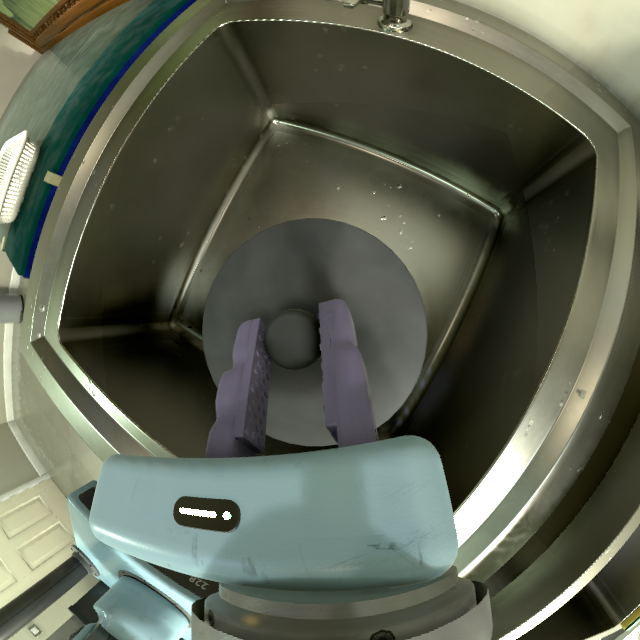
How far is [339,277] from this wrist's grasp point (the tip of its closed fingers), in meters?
0.024

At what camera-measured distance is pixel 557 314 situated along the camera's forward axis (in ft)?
0.604

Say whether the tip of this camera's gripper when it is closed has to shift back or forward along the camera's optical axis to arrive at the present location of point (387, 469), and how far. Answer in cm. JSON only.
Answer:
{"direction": "back", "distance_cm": 7.1}

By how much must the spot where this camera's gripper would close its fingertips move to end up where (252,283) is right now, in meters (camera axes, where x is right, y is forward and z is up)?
(-0.035, 0.019, 0.017)

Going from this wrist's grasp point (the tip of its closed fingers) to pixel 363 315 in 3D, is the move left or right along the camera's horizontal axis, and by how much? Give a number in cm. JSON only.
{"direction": "right", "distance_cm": 2.0}

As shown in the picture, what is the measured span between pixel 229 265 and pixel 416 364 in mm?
109

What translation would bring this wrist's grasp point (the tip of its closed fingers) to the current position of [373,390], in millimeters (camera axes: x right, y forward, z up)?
(25, 11, -35)

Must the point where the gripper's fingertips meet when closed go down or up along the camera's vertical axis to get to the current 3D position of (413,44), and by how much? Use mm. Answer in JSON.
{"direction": "up", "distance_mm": 296}

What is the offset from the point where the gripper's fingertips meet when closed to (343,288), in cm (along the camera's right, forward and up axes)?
(1.0, 1.1, 1.4)

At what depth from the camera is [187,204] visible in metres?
0.405

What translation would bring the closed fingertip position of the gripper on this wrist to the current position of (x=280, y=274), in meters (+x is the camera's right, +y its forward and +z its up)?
(-0.020, 0.016, 0.021)

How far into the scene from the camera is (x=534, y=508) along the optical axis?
0.523 feet

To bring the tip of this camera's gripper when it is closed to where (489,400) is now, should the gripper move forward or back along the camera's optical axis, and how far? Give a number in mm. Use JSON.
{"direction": "forward", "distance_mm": 122}

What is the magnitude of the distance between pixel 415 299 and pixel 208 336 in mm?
110

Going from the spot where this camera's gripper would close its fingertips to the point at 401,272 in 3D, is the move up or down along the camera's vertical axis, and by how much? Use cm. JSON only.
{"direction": "up", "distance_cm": 2.2}

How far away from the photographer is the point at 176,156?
12.68 inches

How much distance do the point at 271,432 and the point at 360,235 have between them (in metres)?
0.113

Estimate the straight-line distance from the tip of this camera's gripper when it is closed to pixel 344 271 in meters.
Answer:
0.027

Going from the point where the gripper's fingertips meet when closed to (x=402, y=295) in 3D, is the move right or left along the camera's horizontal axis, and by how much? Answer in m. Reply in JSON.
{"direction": "right", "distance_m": 0.038}

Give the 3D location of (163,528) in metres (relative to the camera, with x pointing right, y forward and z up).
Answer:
(-0.038, 0.046, -0.050)
